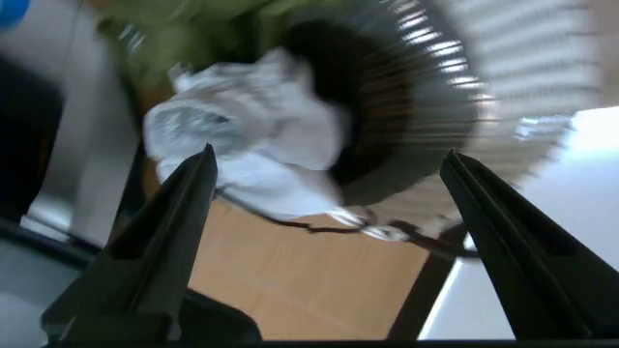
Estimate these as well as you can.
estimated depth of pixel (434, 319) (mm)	785
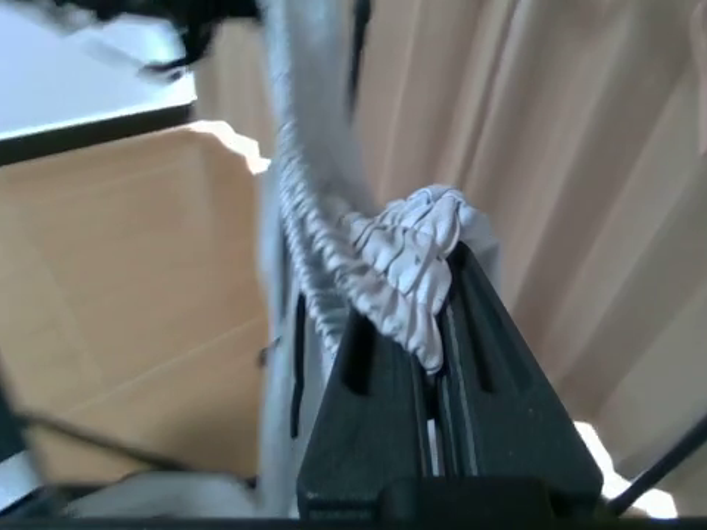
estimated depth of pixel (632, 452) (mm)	1028
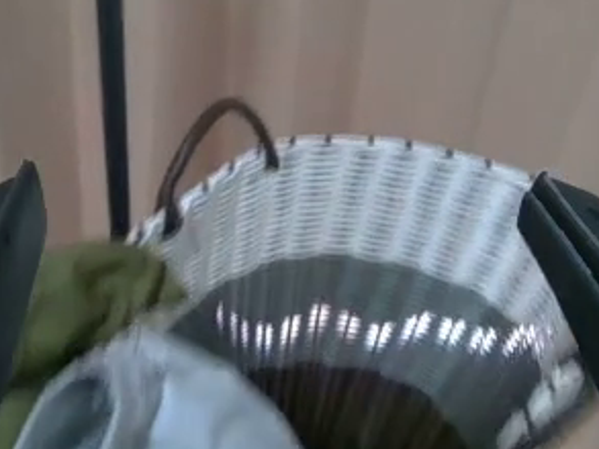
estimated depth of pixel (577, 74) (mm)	891
